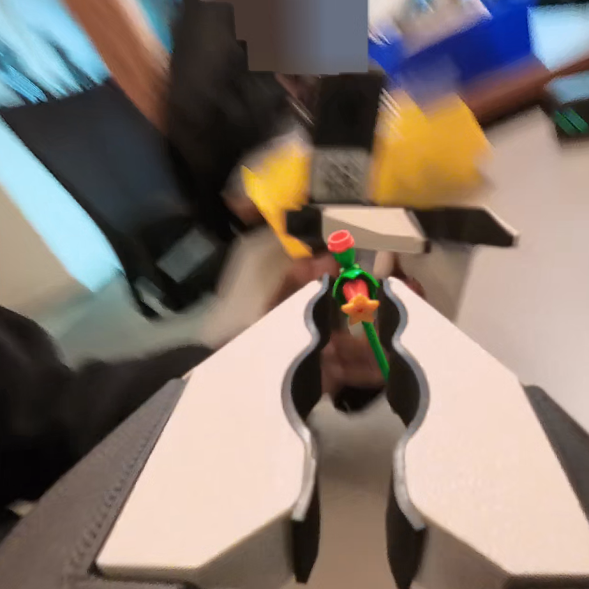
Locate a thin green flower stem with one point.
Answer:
[377,348]

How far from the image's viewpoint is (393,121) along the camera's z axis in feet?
2.030

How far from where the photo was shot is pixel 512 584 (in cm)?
5.8

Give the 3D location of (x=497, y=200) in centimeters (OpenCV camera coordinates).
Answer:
(24.5, -11.0, 59.1)

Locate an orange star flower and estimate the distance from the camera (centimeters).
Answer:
(360, 307), 13.8 centimeters

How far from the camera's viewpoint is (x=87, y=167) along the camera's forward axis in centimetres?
141.6

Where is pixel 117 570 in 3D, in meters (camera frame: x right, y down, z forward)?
(-0.021, 0.034, 0.065)

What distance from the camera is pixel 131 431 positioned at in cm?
8.6

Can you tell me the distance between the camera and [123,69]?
1948 millimetres

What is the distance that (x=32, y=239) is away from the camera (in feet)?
13.712

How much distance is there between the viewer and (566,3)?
2741mm

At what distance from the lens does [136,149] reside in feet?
5.243

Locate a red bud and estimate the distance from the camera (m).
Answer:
(341, 242), 0.147 m
